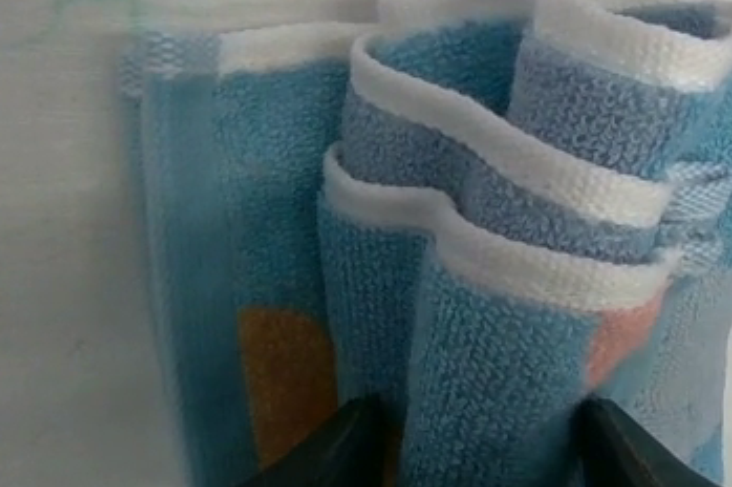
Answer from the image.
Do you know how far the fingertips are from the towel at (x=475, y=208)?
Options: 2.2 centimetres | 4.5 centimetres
4.5 centimetres
